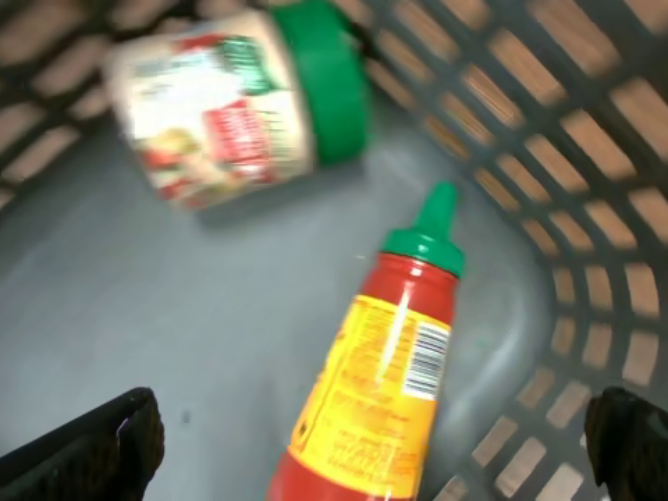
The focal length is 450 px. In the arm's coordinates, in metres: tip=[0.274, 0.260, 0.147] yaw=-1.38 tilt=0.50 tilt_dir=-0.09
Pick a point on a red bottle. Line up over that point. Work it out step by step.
Red bottle: at (377, 383)
Where the gripper would land: (343, 339)
Error right in the image ≈ 0.012 m
Error up in the image ≈ -0.015 m
Image right, in the arm's axes = (cos(yaw), sin(yaw)) = (cos(-1.38), sin(-1.38)) = (0.190, -0.982)
Image up, in the arm's axes = (-sin(yaw), cos(yaw)) = (0.982, 0.190)
Move = error right · image right + error up · image up = 0.012 · (0.190, -0.982) + (-0.015) · (0.982, 0.190) = (-0.012, -0.015) m
New position = tip + move = (0.274, 0.260) + (-0.012, -0.015) = (0.262, 0.245) m
Length of the move = √((-0.012)² + (-0.015)²) = 0.019 m
Lined up to begin with (within 0.02 m)? 0.019 < 0.02, so yes
